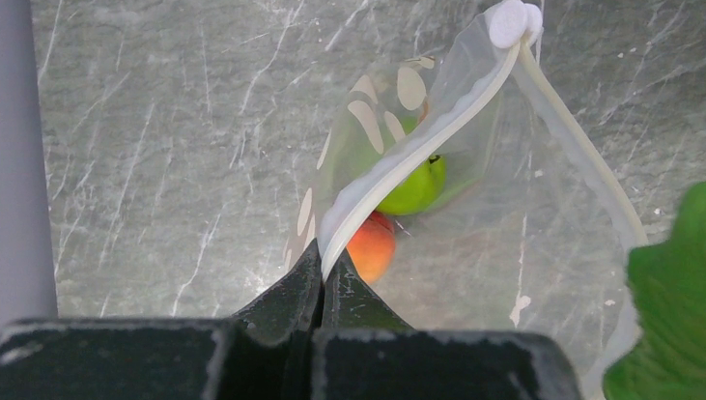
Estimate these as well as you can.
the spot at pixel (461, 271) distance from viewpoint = 41.1cm
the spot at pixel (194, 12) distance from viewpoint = 40.3cm
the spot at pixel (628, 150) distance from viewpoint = 37.7cm
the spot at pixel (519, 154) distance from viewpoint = 38.8cm
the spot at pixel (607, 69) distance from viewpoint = 36.9cm
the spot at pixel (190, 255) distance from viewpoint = 44.2cm
